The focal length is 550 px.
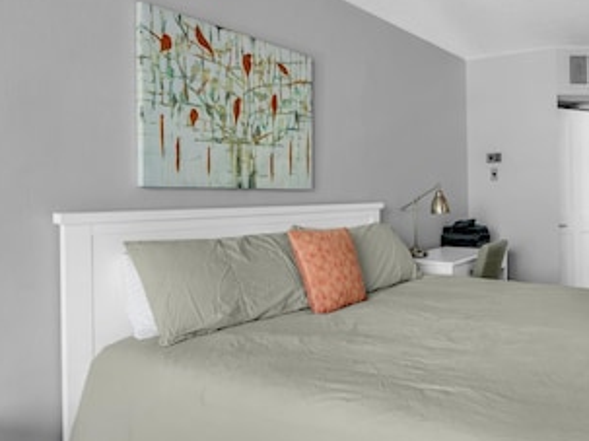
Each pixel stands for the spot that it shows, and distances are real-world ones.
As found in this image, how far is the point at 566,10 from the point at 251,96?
2.35m

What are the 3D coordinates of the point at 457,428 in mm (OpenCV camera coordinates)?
(360, 454, 1176)

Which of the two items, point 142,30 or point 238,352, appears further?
point 142,30

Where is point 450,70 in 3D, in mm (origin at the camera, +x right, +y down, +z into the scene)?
(1372, -1316, 4631)

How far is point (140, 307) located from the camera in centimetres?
220

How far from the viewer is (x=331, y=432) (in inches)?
53.0

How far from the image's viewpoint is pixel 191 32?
103 inches

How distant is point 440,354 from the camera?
1.73 metres

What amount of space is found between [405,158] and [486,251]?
3.10 feet

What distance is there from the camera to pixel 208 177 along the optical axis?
271 centimetres

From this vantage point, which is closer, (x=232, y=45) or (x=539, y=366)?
(x=539, y=366)

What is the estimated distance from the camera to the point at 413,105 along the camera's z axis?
13.5ft

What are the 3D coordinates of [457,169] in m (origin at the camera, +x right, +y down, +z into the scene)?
(1.47, -0.45, 4.73)

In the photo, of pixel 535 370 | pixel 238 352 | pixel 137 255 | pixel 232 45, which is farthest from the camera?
pixel 232 45

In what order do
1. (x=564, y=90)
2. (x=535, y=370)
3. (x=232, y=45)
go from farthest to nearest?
1. (x=564, y=90)
2. (x=232, y=45)
3. (x=535, y=370)

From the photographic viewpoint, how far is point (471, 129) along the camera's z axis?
4875mm

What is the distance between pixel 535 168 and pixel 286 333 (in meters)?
3.34

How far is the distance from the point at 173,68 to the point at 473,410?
194cm

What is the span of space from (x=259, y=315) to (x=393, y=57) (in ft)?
7.85

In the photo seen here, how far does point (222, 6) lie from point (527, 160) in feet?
9.89

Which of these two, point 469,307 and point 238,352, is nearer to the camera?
point 238,352

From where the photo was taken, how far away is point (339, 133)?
346 centimetres

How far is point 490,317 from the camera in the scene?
83.5 inches
